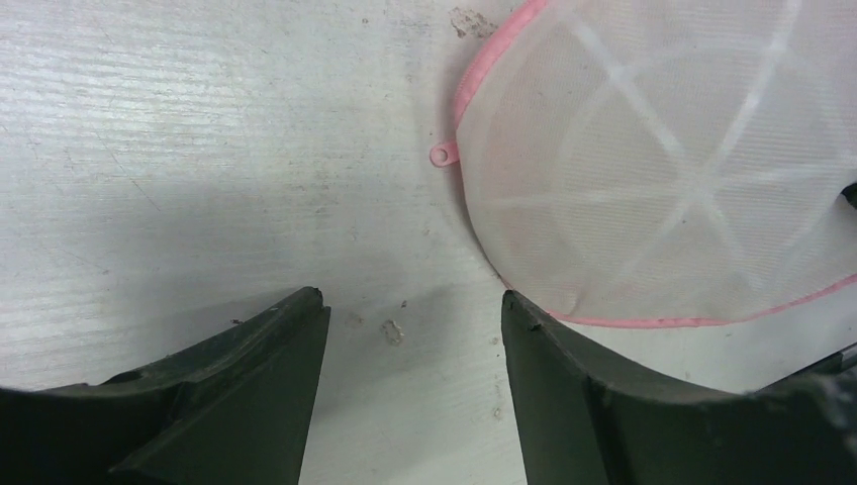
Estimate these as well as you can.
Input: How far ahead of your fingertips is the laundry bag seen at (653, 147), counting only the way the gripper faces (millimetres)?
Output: 38mm or so.
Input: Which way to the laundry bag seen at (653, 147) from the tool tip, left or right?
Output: Right.
